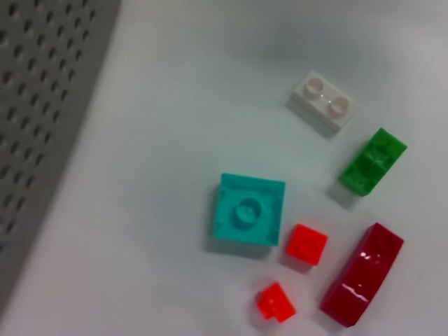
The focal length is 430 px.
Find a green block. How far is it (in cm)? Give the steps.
Pixel: (376, 157)
Edge pixels: (351, 189), (393, 137)
Span in pixels = √((393 − 351)² + (189 − 137)²) = 67 px
True span ≈ 3.3 cm
Depth = focal length × true span ÷ span in pixels = 430 × 3.3 ÷ 67 = 21.2 cm
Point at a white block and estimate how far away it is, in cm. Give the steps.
Pixel: (316, 94)
Edge pixels: (302, 82), (348, 120)
Span in pixels = √((348 − 302)² + (120 − 82)²) = 60 px
True span ≈ 3.1 cm
Depth = focal length × true span ÷ span in pixels = 430 × 3.1 ÷ 60 = 22.2 cm
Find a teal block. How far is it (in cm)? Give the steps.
Pixel: (248, 217)
Edge pixels: (245, 242), (254, 178)
Span in pixels = √((254 − 245)² + (242 − 178)²) = 65 px
True span ≈ 3.1 cm
Depth = focal length × true span ÷ span in pixels = 430 × 3.1 ÷ 65 = 20.5 cm
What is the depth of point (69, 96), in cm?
19.6
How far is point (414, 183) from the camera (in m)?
0.22
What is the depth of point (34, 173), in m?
0.18
